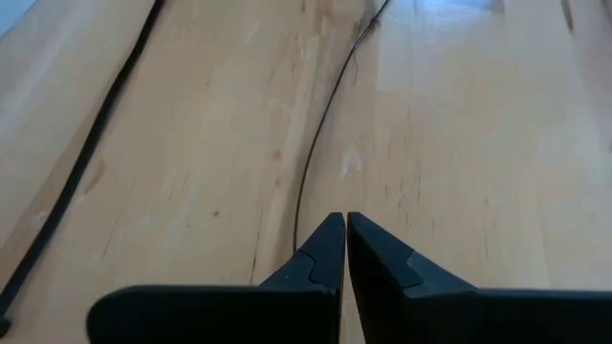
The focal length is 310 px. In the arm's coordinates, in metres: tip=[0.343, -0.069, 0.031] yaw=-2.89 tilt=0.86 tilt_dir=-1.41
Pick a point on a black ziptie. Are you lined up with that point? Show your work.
Black ziptie: pixel (43, 237)
Spot straight below the gripper: (320, 257)
Offset right in the image ≈ -0.123 m
Offset up in the image ≈ 0.004 m
Image right, in the arm's axes = (cos(yaw), sin(yaw)) = (cos(-2.89), sin(-2.89)) = (-0.969, -0.249)
Image up, in the arm's axes = (-sin(yaw), cos(yaw)) = (0.249, -0.969)
Move = offset right · image right + offset up · image up = -0.123 · (-0.969, -0.249) + 0.004 · (0.249, -0.969) = (0.120, 0.027) m
New position = tip + move = (0.343, -0.069) + (0.120, 0.027) = (0.463, -0.042) m
Length of the move = √(0.120² + 0.027²) = 0.123 m
Lined up (within 0.02 m)? 0.123 ≥ 0.02, so no
